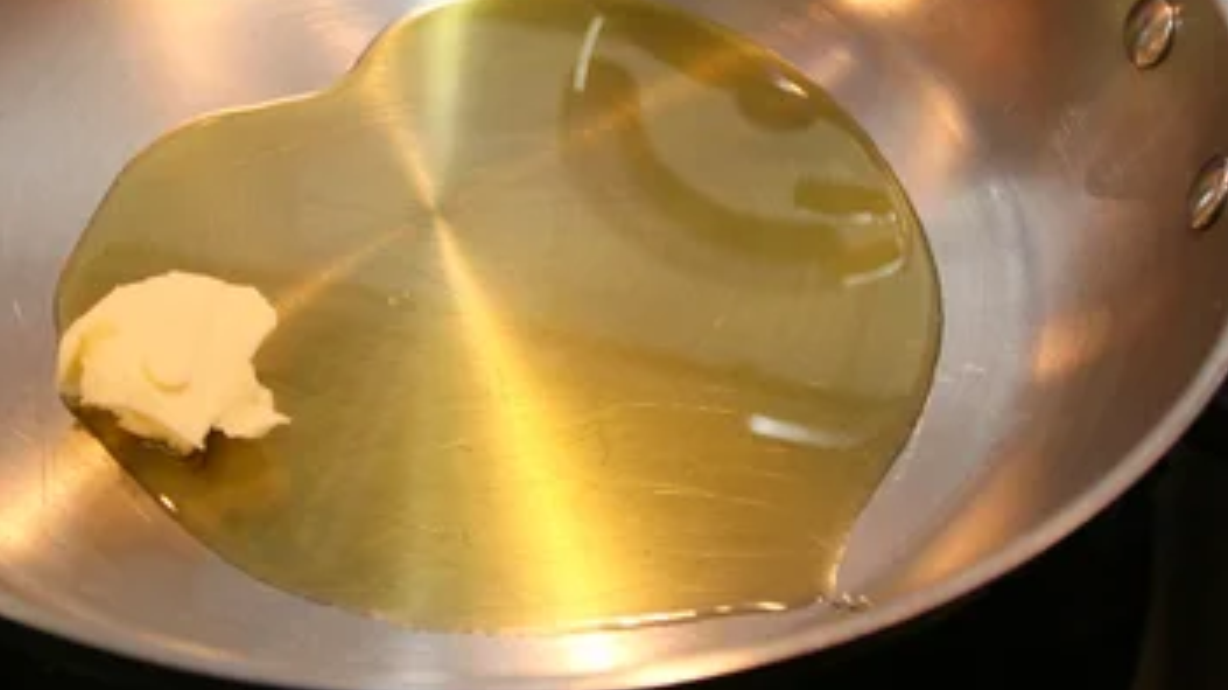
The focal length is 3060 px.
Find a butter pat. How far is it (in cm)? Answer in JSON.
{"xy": [173, 359], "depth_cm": 51.3}
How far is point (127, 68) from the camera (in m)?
0.596
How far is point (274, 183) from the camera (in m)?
0.572
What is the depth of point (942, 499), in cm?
51.9
